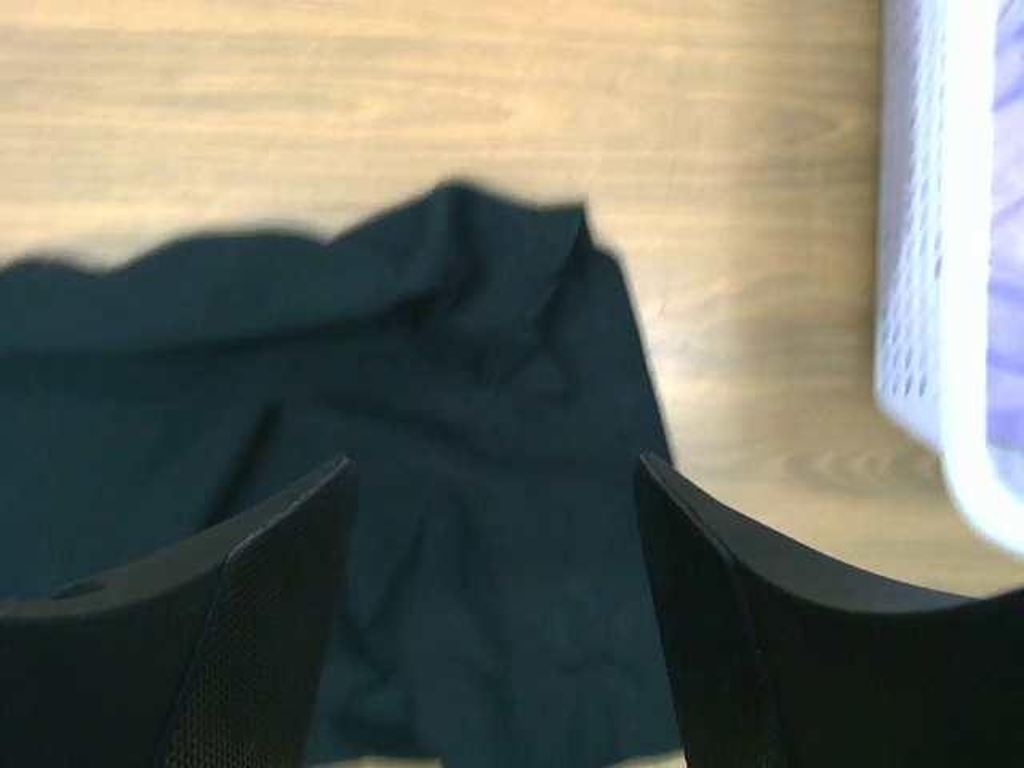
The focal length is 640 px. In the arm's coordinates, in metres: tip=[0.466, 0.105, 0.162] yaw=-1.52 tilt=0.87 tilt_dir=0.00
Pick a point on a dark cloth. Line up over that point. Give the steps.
Dark cloth: at (450, 344)
Where the gripper would land: (489, 429)
Error right in the image ≈ -0.017 m
Error up in the image ≈ 0.039 m
Image right, in the arm's axes = (cos(yaw), sin(yaw)) = (cos(-1.52), sin(-1.52)) = (0.051, -0.999)
Image up, in the arm's axes = (-sin(yaw), cos(yaw)) = (0.999, 0.051)
Move = error right × image right + error up × image up = -0.017 × (0.051, -0.999) + 0.039 × (0.999, 0.051) = (0.038, 0.019) m
Goal = tip + move = (0.466, 0.105) + (0.038, 0.019) = (0.504, 0.124) m
Length of the move = √(0.038² + 0.019²) = 0.042 m
Lined up already (within 0.02 m)? 0.042 ≥ 0.02, so no
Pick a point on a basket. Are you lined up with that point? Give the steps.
Basket: at (948, 224)
Where the gripper would land: (489, 429)
Error right in the image ≈ 0.142 m
Error up in the image ≈ 0.067 m
Image right, in the arm's axes = (cos(yaw), sin(yaw)) = (cos(-1.52), sin(-1.52)) = (0.051, -0.999)
Image up, in the arm's axes = (-sin(yaw), cos(yaw)) = (0.999, 0.051)
Move = error right × image right + error up × image up = 0.142 × (0.051, -0.999) + 0.067 × (0.999, 0.051) = (0.074, -0.138) m
Goal = tip + move = (0.466, 0.105) + (0.074, -0.138) = (0.540, -0.033) m
Length of the move = √(0.074² + (-0.138)²) = 0.157 m
Lined up (within 0.02 m)? 0.157 ≥ 0.02, so no
